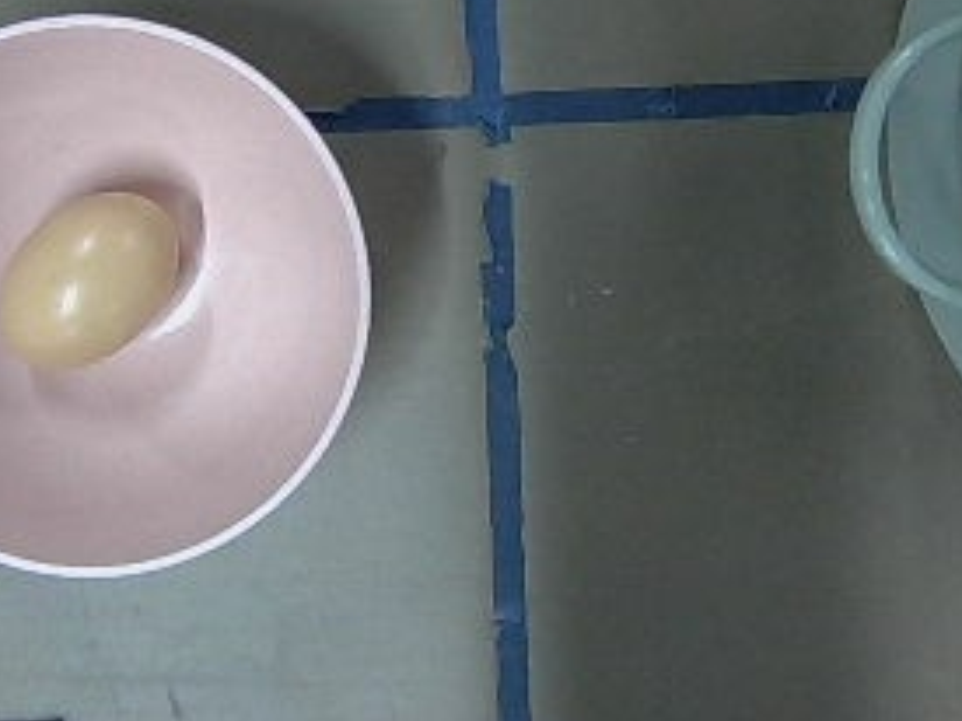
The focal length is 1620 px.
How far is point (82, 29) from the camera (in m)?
0.425
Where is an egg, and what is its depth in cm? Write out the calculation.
Location: (89, 274)
Edges: (16, 352), (162, 206)
Size in the image = sqrt((162 - 16)^2 + (352 - 206)^2) = 206 px
Actual size: about 5.8 cm
Depth = focal length * actual size / size in the image = 1620 * 5.8 / 206 = 45.6 cm
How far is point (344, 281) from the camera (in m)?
0.441
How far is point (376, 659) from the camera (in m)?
0.499
